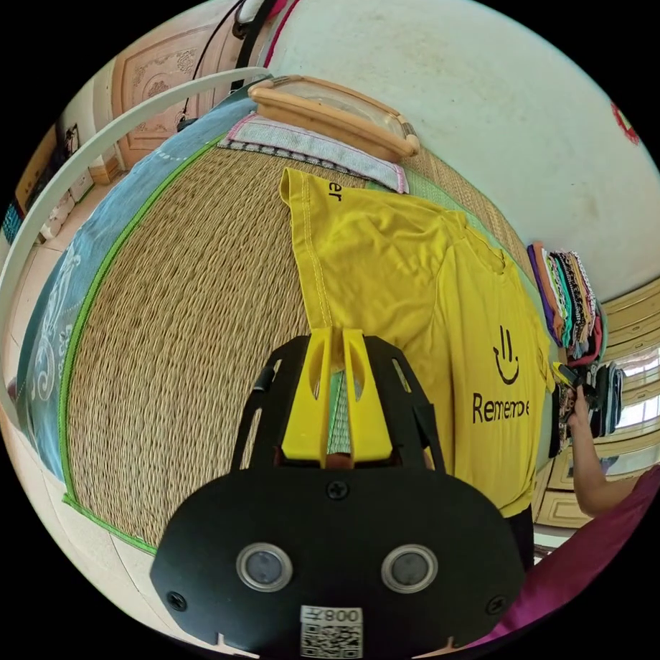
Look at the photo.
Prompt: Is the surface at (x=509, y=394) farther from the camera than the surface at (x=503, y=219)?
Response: No.

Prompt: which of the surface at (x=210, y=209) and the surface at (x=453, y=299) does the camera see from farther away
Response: The surface at (x=453, y=299) is the more distant one.

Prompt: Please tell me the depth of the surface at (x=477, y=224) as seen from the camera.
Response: Looks like 50 cm.

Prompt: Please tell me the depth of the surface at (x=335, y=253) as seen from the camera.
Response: About 26 cm from the camera.

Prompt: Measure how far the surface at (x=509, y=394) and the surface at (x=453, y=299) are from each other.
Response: Approximately 31 cm.

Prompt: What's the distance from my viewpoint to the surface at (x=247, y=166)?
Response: Estimated at 26 cm.

